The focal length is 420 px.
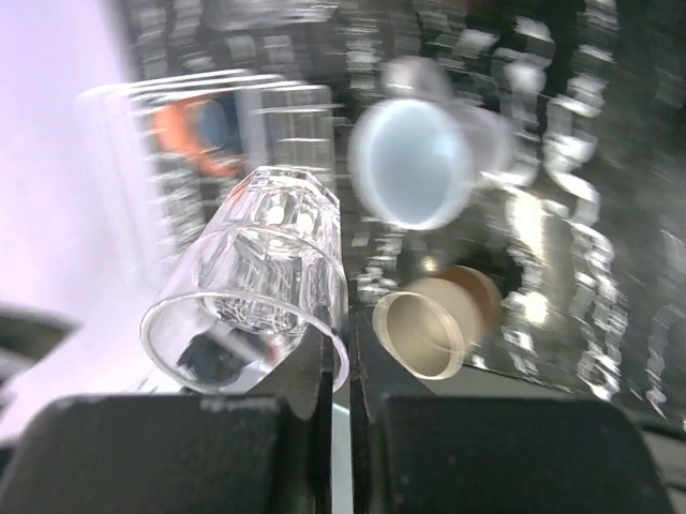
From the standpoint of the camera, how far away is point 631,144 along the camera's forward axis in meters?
0.268

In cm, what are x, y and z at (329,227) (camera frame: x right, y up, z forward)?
(-0.6, 1.2, 14.6)

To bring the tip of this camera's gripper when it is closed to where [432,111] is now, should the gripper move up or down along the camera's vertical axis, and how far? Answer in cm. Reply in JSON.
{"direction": "up", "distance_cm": 11.1}

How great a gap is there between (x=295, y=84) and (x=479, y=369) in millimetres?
357

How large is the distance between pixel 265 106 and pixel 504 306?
13.95 inches

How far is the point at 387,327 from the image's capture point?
0.368 meters

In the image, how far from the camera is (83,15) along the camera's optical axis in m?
0.724

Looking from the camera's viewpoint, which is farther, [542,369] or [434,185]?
[542,369]

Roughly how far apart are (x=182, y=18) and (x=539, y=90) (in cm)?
49.7

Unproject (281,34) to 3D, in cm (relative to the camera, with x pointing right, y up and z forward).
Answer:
(-7.1, 24.5, 44.9)

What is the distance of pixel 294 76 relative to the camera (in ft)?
1.497

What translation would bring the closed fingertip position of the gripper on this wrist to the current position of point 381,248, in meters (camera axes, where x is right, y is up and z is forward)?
(0.038, 0.033, 0.301)

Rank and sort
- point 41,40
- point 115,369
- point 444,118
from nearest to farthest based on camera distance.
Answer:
point 444,118
point 41,40
point 115,369

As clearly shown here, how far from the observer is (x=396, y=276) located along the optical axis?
17.64 inches

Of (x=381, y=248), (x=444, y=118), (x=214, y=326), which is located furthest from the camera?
(x=381, y=248)

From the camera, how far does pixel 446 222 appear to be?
0.383 m

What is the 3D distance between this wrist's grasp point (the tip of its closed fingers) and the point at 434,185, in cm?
20.0

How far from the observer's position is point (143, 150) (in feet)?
2.652

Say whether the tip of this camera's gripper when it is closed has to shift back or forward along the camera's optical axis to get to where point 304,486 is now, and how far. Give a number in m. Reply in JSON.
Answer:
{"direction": "back", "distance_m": 0.095}

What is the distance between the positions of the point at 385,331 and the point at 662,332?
20.4 cm

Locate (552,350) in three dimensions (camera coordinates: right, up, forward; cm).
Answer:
(17.3, -7.5, 35.1)

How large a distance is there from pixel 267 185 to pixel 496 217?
252 mm

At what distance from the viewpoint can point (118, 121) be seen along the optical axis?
0.779m

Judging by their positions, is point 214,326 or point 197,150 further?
point 197,150

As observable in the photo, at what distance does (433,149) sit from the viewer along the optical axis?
32.9 cm

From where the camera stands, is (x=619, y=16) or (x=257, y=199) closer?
(x=257, y=199)

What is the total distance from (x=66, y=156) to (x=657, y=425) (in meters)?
0.889
